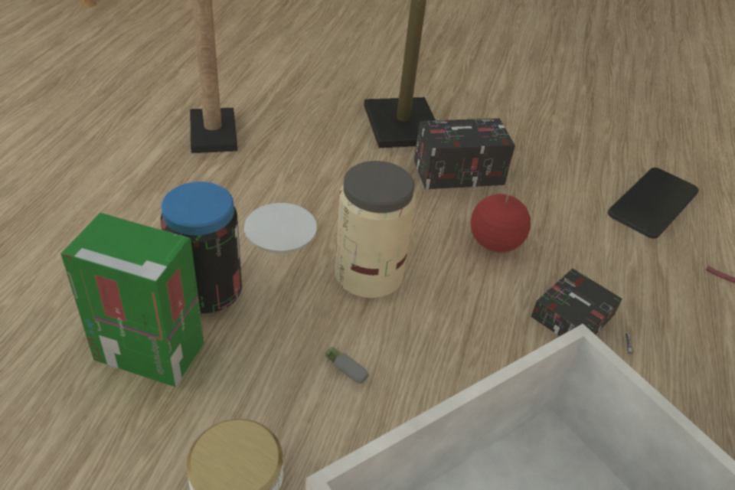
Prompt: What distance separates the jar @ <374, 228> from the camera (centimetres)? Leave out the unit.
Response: 73.9

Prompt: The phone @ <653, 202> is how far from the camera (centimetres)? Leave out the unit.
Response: 98.6

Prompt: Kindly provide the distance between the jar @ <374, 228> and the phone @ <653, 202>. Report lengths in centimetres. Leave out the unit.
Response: 47.1

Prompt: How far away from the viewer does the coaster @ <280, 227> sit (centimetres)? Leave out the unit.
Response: 89.2

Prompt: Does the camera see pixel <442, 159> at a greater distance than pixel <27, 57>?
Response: no

